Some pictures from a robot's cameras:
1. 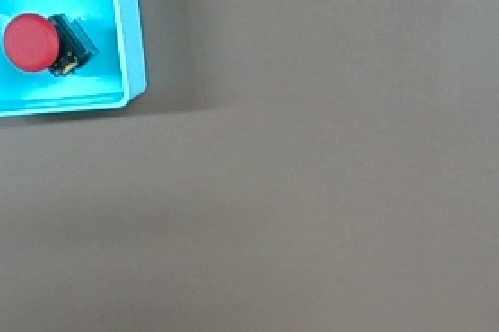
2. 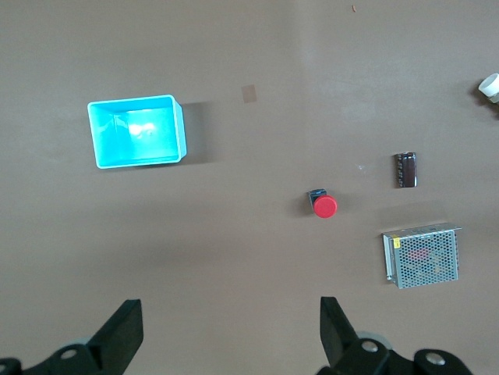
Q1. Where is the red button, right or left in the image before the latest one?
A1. Left.

